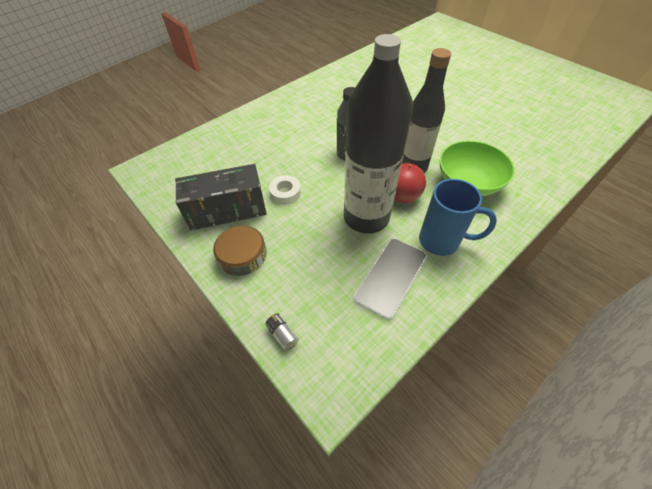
Operator: Of the box @ 220,196 and the bottle @ 376,138, which is a longer way from the camera?
Robot: box
Operator: What's the z-distance of the battery @ 281,332 from the camera (millimetres)? Digits only.
Robot: 495
Operator: Compute the depth of the phone @ 389,279 in camera coordinates. (Unit: millimetres) Digits only.
Robot: 563
Operator: Compute the depth of pixel 124,428 in camera coordinates. (Unit: millimetres) Digits only.
Robot: 1200
Operator: Camera distance of pixel 338,124 (millimetres)? Digits only.
Robot: 683
Operator: I'm checking: pixel 374,222 further than 200 mm from the camera?
Robot: Yes
Operator: What distance is pixel 480,165 from the camera at (millimetres)? Digits only.
Robot: 709
